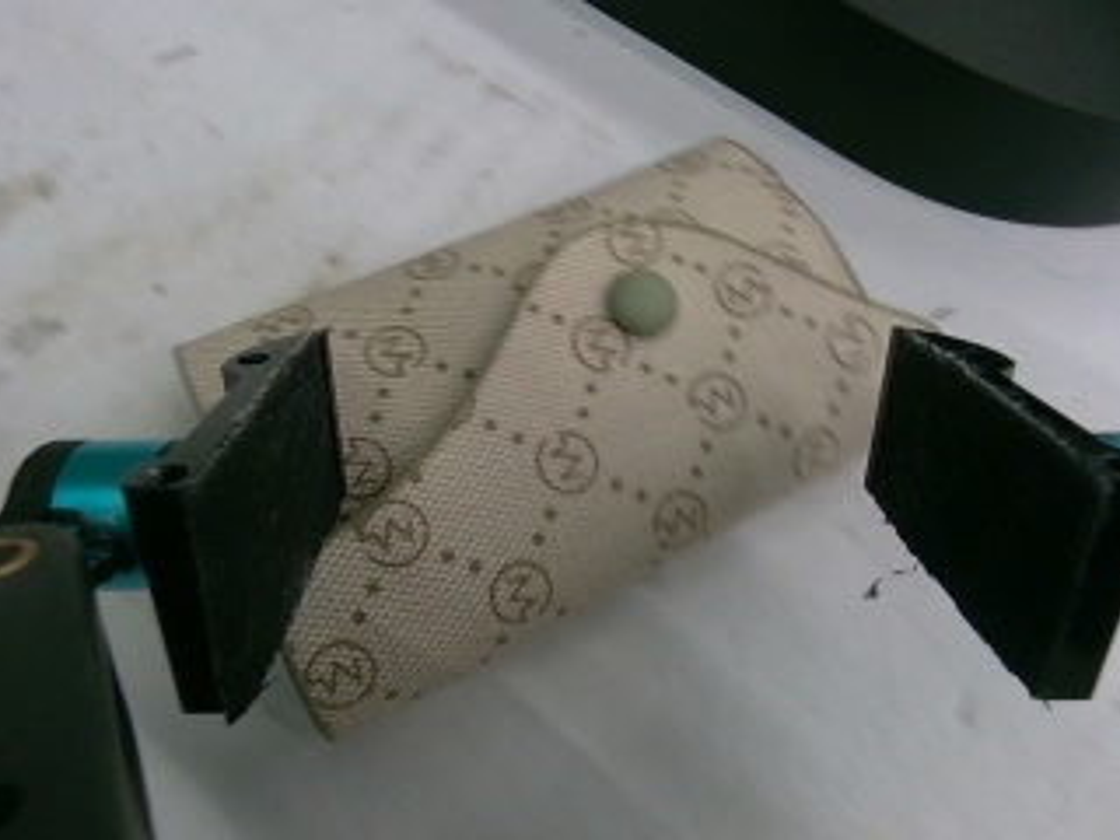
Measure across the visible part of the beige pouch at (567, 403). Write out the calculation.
Physical size ≈ 5.7 cm
Edge pixels: (497, 228), (636, 576)
Size in the image = sqrt((636 - 497)^2 + (576 - 228)^2) = 375 px
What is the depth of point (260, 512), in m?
0.07
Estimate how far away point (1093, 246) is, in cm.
16.7
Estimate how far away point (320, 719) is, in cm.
9.4
